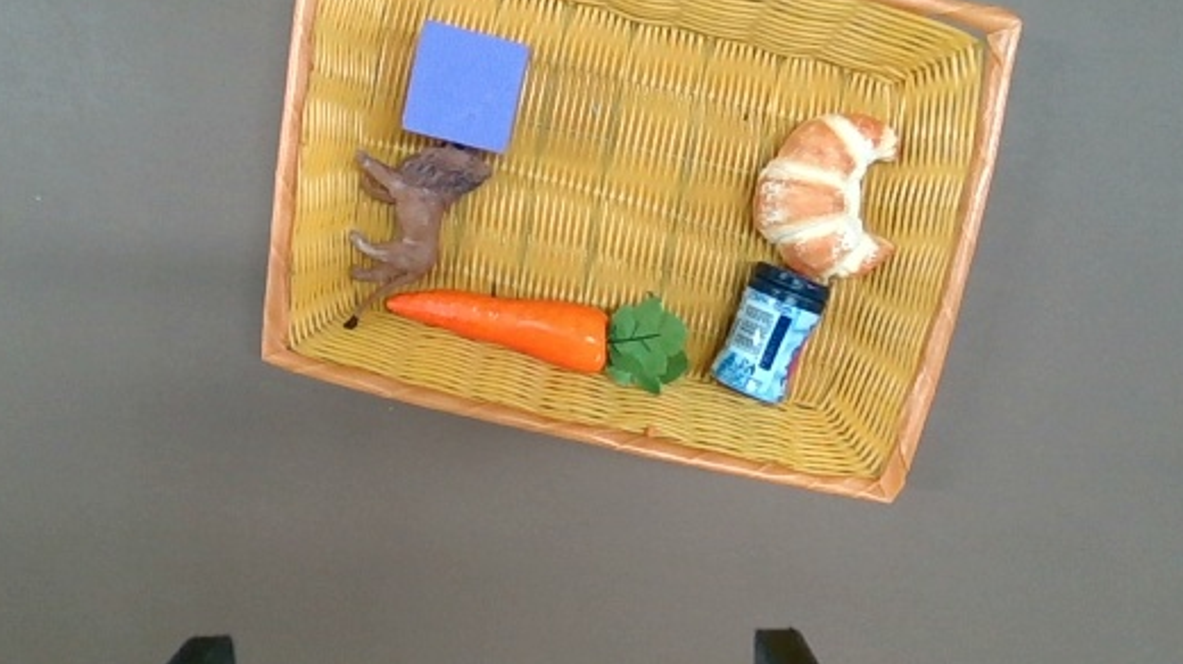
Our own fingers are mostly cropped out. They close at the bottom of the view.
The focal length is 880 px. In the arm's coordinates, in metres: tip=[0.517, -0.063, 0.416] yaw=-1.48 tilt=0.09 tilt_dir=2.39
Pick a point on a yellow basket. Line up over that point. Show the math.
Yellow basket: pixel (681, 53)
Where the gripper would land: (574, 311)
Gap right in the picture ≈ 0.066 m
Gap up in the picture ≈ 0.156 m
Picture right, in the arm's axes = (cos(yaw), sin(yaw)) = (cos(-1.48), sin(-1.48)) = (0.091, -0.996)
Picture up, in the arm's axes = (-sin(yaw), cos(yaw)) = (0.996, 0.091)
Move = gap right · picture right + gap up · picture up = 0.066 · (0.091, -0.996) + 0.156 · (0.996, 0.091) = (0.161, -0.052) m
New position = tip + move = (0.517, -0.063) + (0.161, -0.052) = (0.678, -0.115) m
Length of the move = √(0.161² + (-0.052)²) = 0.169 m
Already lined up (within 0.02 m)? 0.169 ≥ 0.02, so no
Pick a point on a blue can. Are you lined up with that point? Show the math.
Blue can: pixel (783, 303)
Where the gripper would land: (574, 311)
Gap right in the picture ≈ 0.124 m
Gap up in the picture ≈ 0.007 m
Picture right, in the arm's axes = (cos(yaw), sin(yaw)) = (cos(-1.48), sin(-1.48)) = (0.091, -0.996)
Picture up, in the arm's axes = (-sin(yaw), cos(yaw)) = (0.996, 0.091)
Move = gap right · picture right + gap up · picture up = 0.124 · (0.091, -0.996) + 0.007 · (0.996, 0.091) = (0.018, -0.123) m
New position = tip + move = (0.517, -0.063) + (0.018, -0.123) = (0.535, -0.186) m
Length of the move = √(0.018² + (-0.123)²) = 0.124 m
Lined up (within 0.02 m)? 0.124 ≥ 0.02, so no
